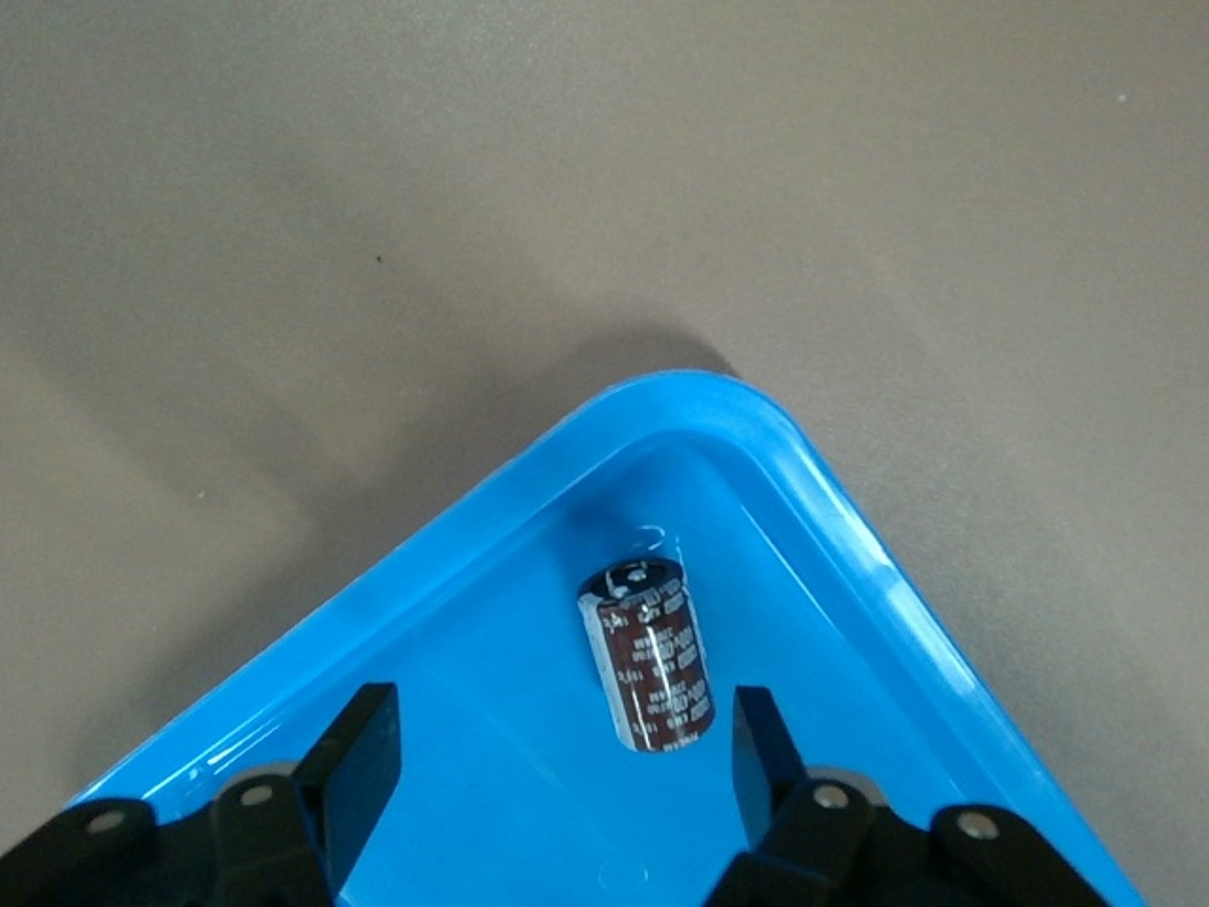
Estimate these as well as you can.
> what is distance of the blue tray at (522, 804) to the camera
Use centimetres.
24.0 centimetres
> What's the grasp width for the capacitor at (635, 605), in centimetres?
2.8 centimetres
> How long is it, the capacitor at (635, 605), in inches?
2.0 inches
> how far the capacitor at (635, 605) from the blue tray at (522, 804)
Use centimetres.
9.7 centimetres
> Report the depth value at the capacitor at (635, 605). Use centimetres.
18.9 centimetres
